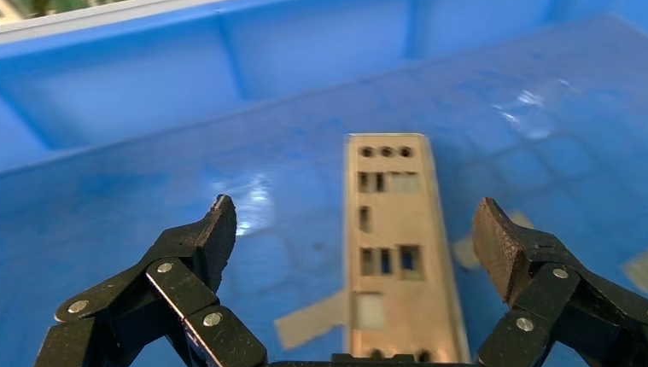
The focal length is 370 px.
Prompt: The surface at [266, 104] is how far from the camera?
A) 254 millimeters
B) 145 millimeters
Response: A

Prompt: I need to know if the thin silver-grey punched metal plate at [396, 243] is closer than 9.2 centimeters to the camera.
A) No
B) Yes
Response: A

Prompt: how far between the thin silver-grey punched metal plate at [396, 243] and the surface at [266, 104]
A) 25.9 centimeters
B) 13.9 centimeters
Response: B

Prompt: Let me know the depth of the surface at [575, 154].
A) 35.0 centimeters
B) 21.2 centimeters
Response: B

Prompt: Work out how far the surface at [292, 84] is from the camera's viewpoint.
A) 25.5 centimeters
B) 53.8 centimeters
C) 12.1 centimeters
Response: A

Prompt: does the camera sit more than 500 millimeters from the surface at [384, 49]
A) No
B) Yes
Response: A

